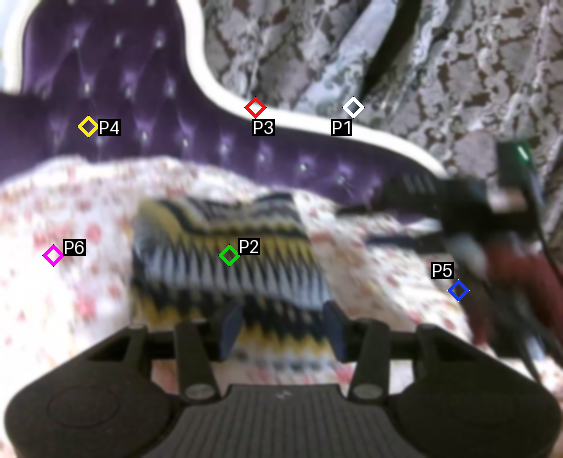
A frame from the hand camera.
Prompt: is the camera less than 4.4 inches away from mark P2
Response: no

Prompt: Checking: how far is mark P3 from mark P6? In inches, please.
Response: 21.7 inches

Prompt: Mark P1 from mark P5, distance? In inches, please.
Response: 22.9 inches

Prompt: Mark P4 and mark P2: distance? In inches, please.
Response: 20.5 inches

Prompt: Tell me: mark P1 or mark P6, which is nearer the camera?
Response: mark P6

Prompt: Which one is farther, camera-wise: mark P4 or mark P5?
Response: mark P4

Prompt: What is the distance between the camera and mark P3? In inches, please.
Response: 25.2 inches

